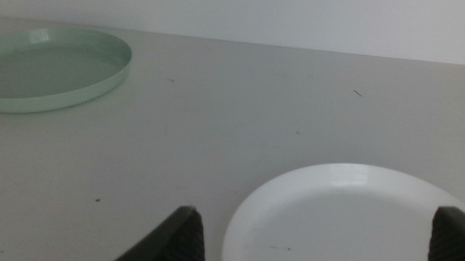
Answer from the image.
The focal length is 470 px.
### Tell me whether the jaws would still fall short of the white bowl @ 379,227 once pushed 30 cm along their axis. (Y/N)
N.

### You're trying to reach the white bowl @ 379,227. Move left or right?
right

